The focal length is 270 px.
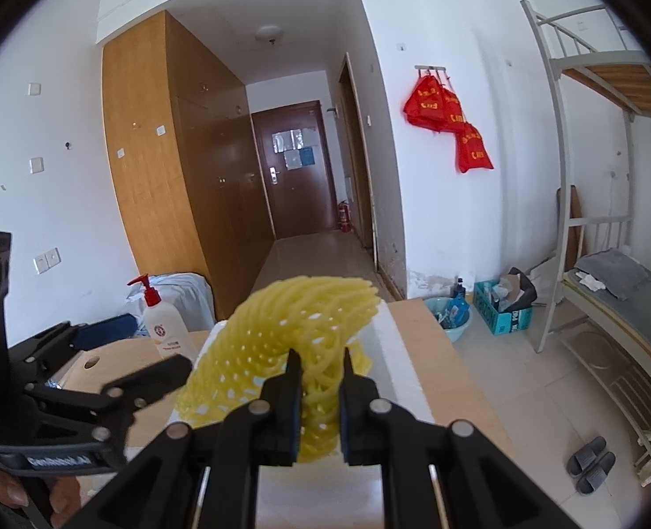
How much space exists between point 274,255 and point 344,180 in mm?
1493

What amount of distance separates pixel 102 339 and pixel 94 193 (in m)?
1.777

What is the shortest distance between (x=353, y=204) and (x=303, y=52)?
6.981 ft

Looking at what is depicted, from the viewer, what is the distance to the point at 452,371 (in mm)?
347

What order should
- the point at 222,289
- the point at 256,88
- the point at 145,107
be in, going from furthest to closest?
the point at 256,88
the point at 222,289
the point at 145,107

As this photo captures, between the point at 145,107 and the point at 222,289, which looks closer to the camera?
the point at 145,107

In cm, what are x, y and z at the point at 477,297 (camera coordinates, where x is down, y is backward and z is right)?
(20.7, -163.3, 104.2)

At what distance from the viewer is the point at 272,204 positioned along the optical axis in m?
4.024

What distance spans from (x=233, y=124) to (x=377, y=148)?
1.812 metres

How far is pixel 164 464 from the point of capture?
0.045 meters

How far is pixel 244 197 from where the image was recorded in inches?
110.89

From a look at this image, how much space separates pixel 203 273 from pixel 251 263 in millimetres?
1036

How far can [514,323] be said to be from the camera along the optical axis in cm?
133.3

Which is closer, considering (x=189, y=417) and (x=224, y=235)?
(x=189, y=417)

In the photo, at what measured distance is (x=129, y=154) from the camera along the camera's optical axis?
135.4cm

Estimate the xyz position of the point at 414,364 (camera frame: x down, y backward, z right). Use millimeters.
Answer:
(150, -377, 137)

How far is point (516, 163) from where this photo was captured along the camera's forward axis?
1389mm

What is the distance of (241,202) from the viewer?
2702 mm

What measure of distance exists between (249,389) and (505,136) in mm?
1934

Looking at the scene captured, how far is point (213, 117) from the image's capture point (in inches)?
79.86

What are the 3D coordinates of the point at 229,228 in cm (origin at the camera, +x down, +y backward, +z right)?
(-31.8, -224.5, -82.8)

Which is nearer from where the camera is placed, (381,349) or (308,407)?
(308,407)

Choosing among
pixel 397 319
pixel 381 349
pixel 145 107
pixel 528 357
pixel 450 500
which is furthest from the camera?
pixel 145 107
